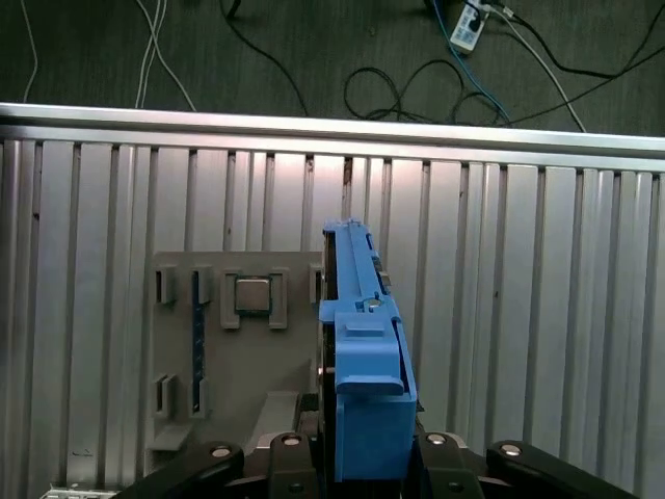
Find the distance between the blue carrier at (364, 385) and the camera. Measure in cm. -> 10.3 cm
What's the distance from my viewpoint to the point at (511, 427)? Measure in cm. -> 42.4 cm
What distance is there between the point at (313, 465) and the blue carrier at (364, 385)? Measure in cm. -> 2.3 cm
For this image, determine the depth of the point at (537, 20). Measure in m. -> 1.268 m
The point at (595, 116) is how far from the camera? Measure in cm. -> 127.7 cm
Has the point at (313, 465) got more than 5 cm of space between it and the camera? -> yes
